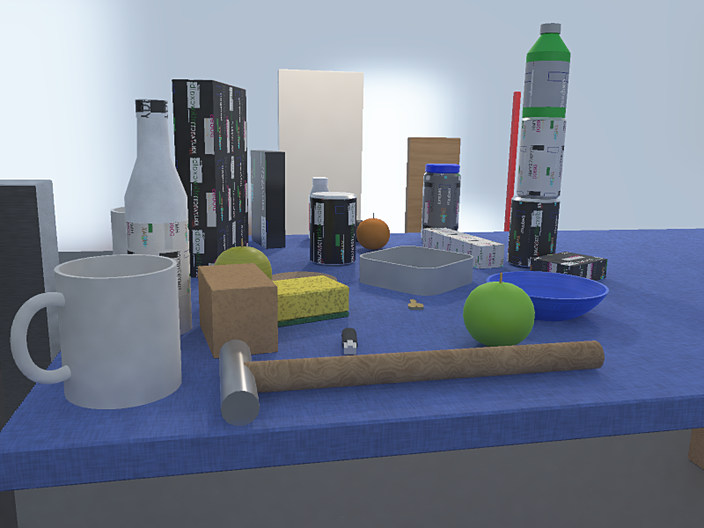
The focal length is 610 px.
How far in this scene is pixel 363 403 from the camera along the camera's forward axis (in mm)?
473

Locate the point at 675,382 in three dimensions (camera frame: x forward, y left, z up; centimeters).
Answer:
(52.5, -27.6, -10.1)

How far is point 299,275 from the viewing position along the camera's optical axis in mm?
879

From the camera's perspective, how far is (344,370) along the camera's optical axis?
48.8 centimetres

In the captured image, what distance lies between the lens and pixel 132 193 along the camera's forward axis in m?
0.589

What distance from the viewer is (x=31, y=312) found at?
0.429 metres

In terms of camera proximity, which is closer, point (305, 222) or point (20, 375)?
point (20, 375)

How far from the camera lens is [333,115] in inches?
90.30

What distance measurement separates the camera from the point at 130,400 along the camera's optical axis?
458mm

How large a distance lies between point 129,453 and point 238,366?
98 mm

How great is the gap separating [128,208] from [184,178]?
0.837ft

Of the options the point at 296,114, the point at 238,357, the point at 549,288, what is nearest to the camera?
the point at 238,357

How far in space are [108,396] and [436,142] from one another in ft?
8.174

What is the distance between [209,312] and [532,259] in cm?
51.9

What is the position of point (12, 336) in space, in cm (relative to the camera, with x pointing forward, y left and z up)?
(42.6, 23.5, -5.0)

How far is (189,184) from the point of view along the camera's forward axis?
0.841m

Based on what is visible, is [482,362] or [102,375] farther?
[482,362]

